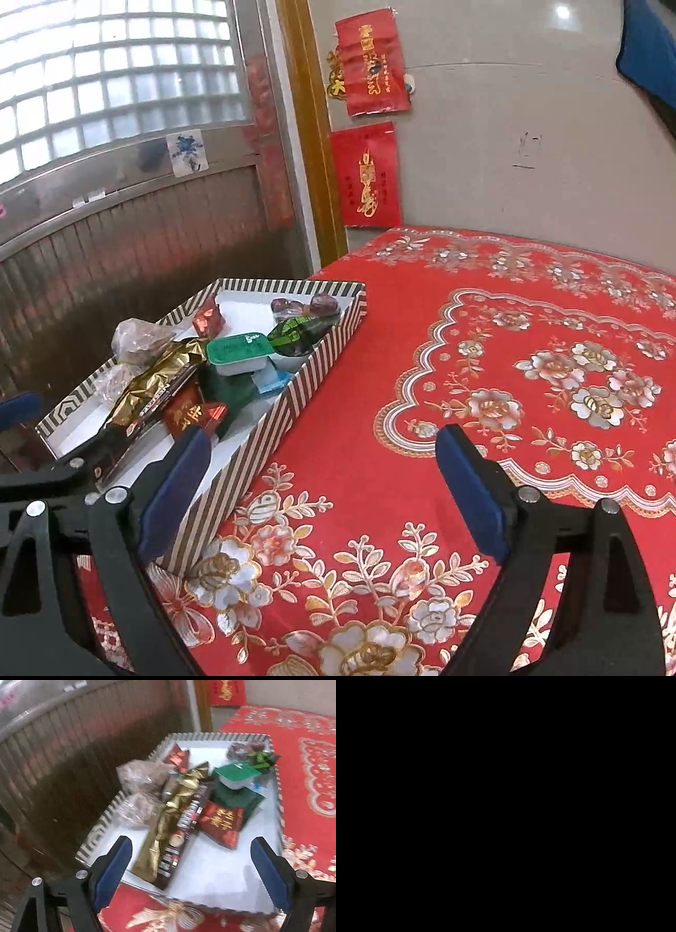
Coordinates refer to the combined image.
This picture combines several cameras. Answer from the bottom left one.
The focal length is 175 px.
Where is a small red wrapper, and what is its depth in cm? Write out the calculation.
Pixel: (178, 758)
Edge pixels: (169, 751), (189, 764)
Size in the image = sqrt((189 - 169)**2 + (764 - 751)**2) = 24 px
Physical size ~ 4.6 cm
Depth = focal length * physical size / size in the image = 175 * 4.6 / 24 = 33.5 cm
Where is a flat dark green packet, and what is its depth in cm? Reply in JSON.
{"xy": [239, 798], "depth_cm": 22.3}
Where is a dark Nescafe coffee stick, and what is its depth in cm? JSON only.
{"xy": [186, 831], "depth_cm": 19.3}
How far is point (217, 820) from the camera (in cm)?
19.8
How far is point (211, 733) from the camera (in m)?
0.361
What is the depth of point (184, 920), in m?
0.139
